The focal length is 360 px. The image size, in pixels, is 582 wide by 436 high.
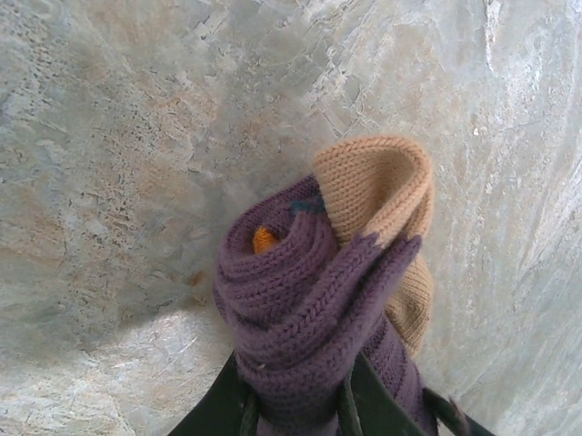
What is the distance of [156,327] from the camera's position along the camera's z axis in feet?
0.335

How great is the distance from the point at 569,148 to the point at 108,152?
217mm

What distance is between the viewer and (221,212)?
10.2 centimetres

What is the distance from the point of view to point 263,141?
4.02 inches

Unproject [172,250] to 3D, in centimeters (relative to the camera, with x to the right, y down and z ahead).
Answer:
(-3.2, 0.8, 9.8)

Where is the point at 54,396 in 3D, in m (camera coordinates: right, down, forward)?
(-0.062, 0.047, 0.093)

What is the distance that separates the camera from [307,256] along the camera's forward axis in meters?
0.079

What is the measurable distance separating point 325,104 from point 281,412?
0.275ft

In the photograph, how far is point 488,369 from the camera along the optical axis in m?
0.210

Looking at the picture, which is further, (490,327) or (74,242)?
(490,327)

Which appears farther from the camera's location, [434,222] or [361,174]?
[434,222]

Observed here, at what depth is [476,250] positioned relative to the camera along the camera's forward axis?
170mm

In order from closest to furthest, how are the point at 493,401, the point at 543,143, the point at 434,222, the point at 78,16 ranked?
1. the point at 78,16
2. the point at 434,222
3. the point at 543,143
4. the point at 493,401

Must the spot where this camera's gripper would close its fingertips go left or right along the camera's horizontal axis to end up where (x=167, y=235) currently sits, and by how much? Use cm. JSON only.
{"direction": "left", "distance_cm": 3.4}

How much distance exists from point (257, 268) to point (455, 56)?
110 mm

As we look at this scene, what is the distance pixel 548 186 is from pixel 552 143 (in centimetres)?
2.4

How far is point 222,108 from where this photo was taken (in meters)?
0.094

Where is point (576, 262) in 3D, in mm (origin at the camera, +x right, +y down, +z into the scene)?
(187, 28, 230)

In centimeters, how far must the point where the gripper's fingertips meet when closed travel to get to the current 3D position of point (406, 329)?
5.0

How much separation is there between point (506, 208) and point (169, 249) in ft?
0.517

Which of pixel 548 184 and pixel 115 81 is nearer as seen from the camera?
pixel 115 81

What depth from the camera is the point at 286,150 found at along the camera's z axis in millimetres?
107

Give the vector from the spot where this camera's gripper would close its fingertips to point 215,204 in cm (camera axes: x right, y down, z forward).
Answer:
(-2.2, -3.7, 0.5)

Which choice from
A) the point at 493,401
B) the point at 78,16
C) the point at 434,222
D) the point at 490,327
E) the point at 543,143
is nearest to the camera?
the point at 78,16

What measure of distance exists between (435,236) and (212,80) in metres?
0.110

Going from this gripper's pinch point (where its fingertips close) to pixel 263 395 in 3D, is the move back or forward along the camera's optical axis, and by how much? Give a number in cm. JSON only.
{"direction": "back", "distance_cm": 2.8}

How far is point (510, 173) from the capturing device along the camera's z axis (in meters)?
0.166
